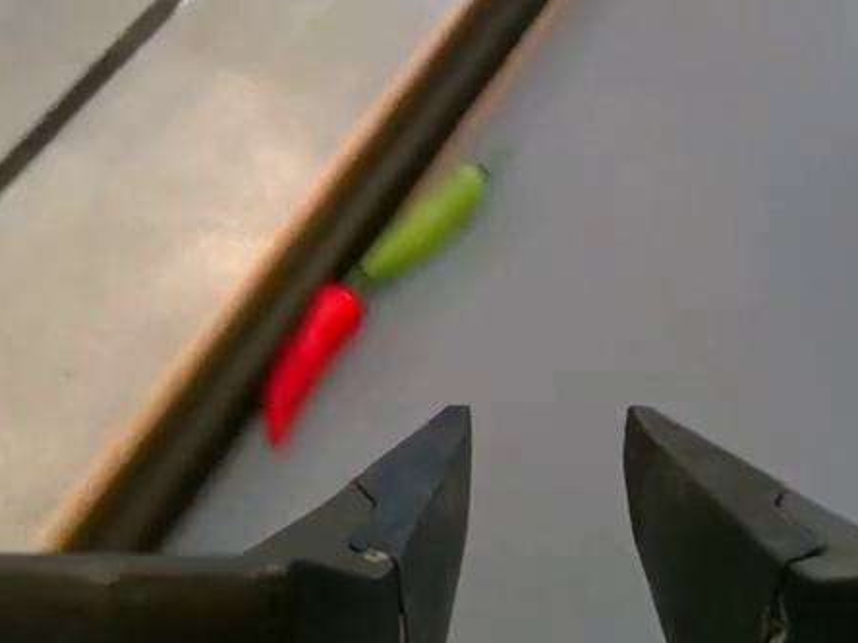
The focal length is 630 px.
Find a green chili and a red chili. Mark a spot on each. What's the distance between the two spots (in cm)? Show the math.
Green chili: at (428, 223), depth ≈ 21.3 cm
Red chili: at (312, 358), depth ≈ 19.6 cm
Gap in the image plane ≈ 5.7 cm
Depth gap = 21.3 − 19.6 = 1.7 cm
Total distance = √(gap in the image plane² + depth gap²) = √(5.7² + 1.7²) = 5.9 cm
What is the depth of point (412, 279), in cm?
21.8
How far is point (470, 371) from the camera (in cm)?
20.4
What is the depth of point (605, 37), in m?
0.25
